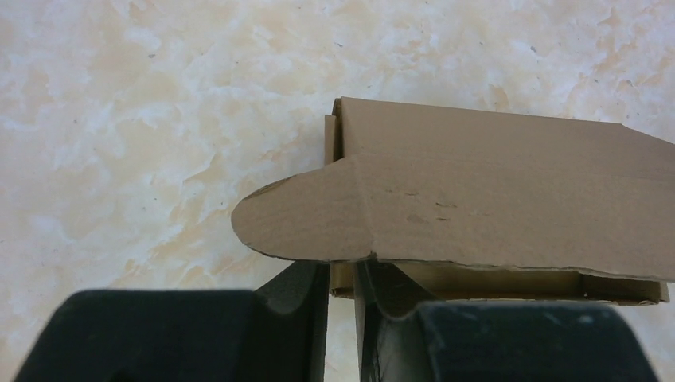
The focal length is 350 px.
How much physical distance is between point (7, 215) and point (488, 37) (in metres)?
0.34

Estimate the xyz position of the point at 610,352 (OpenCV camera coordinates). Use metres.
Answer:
(0.024, 0.015, 0.030)

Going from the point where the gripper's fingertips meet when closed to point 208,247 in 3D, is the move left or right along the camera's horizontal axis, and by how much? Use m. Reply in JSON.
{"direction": "left", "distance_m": 0.081}

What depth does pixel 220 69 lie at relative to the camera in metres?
0.23

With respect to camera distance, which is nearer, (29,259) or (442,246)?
(442,246)

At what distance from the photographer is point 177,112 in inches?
8.82

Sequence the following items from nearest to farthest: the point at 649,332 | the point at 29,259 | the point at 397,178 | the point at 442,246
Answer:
1. the point at 442,246
2. the point at 397,178
3. the point at 29,259
4. the point at 649,332

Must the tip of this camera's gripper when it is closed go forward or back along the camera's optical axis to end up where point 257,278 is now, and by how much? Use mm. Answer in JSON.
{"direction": "forward", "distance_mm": 56}

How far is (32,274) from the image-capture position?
191 millimetres

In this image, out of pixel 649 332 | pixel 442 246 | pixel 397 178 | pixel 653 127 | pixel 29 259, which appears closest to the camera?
pixel 442 246

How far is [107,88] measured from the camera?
22.2cm

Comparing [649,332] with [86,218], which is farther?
[649,332]

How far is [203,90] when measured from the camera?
0.23m

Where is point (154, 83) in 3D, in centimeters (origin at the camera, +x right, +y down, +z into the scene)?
(-12.6, -7.2, 22.7)

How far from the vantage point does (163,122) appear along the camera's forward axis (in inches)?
8.72

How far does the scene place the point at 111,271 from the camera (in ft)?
0.64

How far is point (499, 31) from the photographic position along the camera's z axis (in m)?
0.27

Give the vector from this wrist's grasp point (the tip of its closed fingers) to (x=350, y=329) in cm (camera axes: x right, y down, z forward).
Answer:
(0.4, 6.3, 5.6)

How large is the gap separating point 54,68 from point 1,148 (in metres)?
0.06

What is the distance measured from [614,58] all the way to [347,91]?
0.23m

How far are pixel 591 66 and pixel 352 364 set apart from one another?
0.960 ft

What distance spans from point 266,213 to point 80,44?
0.23 m

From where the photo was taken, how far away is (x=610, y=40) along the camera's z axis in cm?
28.6

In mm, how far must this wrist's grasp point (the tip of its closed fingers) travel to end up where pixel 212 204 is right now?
103

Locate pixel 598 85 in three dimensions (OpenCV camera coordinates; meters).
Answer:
(0.205, -0.085, 0.273)

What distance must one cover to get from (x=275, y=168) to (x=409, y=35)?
146 mm

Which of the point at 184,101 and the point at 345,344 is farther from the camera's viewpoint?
the point at 184,101
